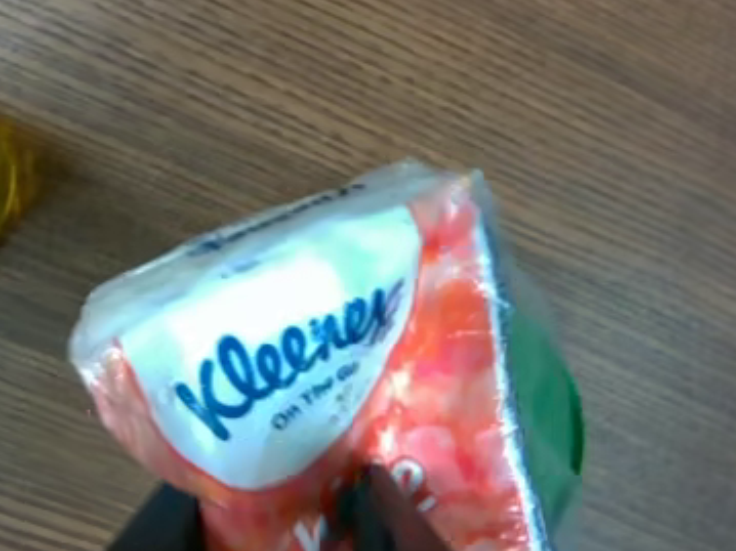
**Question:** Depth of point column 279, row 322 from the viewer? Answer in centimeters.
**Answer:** 7.9 cm from the camera.

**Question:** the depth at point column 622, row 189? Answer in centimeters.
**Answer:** 20.1 cm, roughly.

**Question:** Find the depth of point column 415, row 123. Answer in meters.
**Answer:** I'd estimate 0.185 m.

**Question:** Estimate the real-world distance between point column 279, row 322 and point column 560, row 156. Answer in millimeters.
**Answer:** 139 mm or so.

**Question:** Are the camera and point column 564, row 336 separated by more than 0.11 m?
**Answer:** Yes

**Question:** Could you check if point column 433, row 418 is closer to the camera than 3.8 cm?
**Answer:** No

